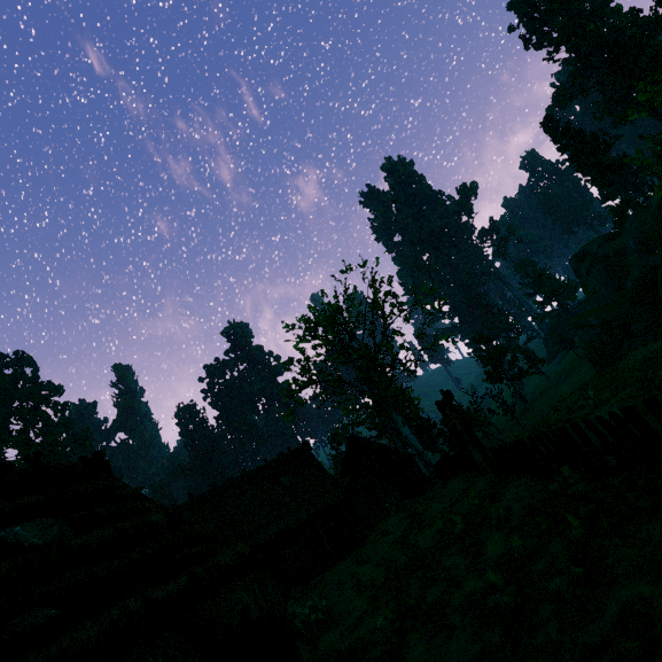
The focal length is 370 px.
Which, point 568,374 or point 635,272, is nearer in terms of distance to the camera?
point 635,272

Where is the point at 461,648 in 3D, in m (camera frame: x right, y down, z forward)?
(2.64, 6.42, 7.40)

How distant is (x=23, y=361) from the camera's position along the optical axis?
70482mm

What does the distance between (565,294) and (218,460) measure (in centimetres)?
7490

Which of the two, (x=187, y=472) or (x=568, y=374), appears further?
(x=187, y=472)

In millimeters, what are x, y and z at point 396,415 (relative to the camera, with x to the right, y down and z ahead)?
(4539, 5897, 25406)

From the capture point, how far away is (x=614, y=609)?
17.3 feet

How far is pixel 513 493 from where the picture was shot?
459 inches

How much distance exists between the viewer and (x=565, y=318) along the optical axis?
7042 cm

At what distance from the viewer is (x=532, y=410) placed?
44.8 metres

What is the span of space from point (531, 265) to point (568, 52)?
104 ft

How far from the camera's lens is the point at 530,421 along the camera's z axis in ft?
125

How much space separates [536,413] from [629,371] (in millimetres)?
17693

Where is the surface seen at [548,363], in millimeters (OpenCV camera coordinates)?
(43982, 6550, 74421)

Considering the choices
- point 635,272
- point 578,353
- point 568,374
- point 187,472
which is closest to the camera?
point 635,272

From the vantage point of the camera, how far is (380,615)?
41.2ft

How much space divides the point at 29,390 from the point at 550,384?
276 feet

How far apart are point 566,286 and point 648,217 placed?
30777 mm

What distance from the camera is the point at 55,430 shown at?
208 ft

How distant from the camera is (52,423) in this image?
211 feet

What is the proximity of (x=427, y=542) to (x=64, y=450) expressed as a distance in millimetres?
79313

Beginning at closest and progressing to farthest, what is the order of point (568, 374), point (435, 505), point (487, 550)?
point (487, 550), point (435, 505), point (568, 374)
